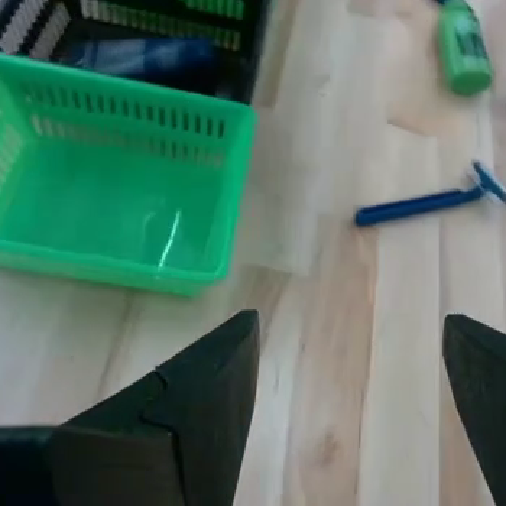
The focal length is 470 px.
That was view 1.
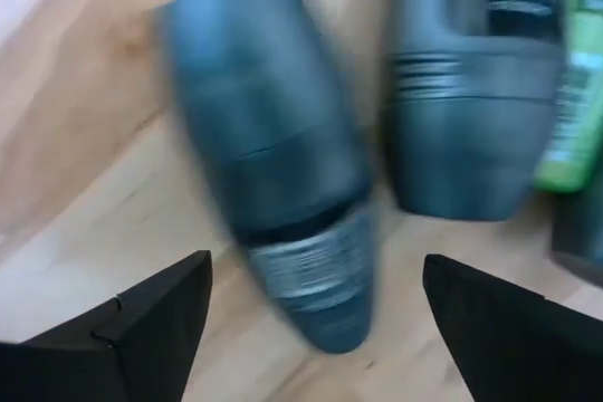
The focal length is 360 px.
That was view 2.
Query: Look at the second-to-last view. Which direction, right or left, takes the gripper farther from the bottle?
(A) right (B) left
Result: B
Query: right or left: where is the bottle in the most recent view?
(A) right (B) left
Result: A
